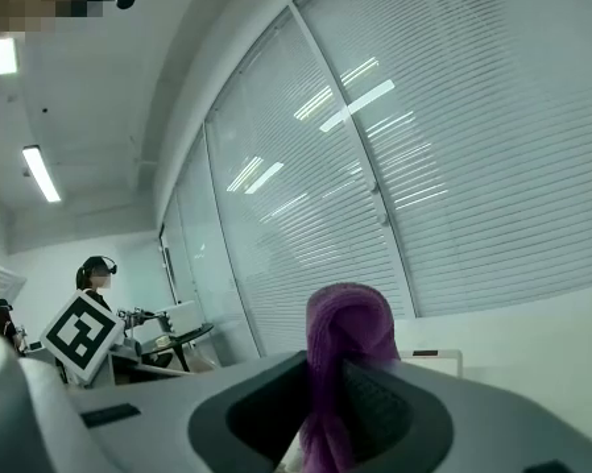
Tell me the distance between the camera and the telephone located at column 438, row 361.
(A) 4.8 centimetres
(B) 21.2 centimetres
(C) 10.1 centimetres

(B)

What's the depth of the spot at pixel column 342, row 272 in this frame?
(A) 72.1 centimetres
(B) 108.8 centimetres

(A)

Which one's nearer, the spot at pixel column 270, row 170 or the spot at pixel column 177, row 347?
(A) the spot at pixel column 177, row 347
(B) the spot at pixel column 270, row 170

(B)

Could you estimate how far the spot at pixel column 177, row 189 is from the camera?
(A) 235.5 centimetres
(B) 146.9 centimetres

(A)

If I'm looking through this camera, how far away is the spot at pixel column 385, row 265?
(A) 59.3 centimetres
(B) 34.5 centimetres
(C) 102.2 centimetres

(A)

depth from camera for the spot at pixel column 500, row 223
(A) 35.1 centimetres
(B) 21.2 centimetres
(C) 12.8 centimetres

(A)

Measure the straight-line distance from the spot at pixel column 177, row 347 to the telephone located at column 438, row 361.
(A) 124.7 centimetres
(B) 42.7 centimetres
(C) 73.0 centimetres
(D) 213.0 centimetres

(D)

